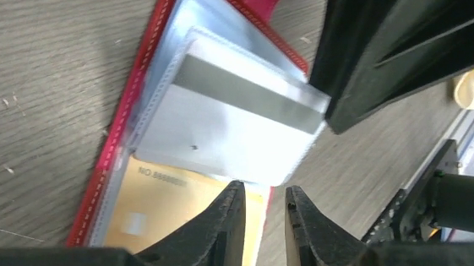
<question>The grey card near 241,124 is where the tan-gold card near 165,209 has to end up. Which way does it move, left or right?</question>
<answer>right</answer>
<question>On screen, must the tan-gold card near 165,209 move down or up to reach the grey card near 241,124?</question>
<answer>up</answer>
